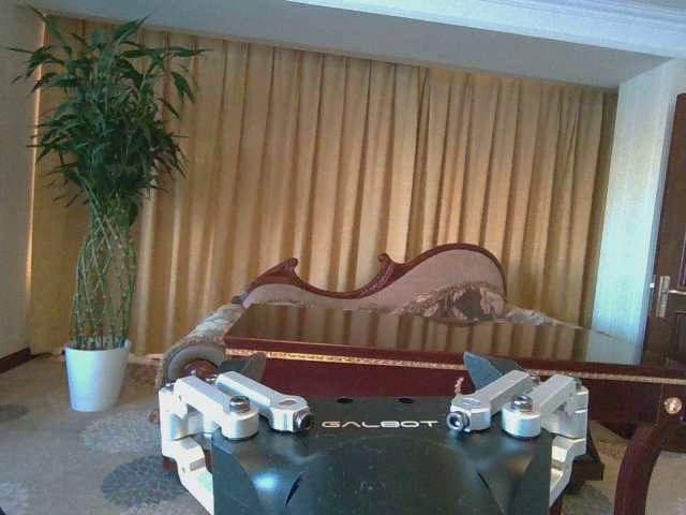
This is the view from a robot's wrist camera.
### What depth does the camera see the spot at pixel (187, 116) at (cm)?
around 297.0 centimetres

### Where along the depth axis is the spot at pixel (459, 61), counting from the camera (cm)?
around 282.5 centimetres

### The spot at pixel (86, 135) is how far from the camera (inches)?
around 84.4 inches

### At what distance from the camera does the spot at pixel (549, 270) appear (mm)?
around 3350 millimetres

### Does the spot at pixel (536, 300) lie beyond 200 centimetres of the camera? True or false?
true

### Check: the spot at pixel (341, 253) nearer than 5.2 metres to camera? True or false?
true

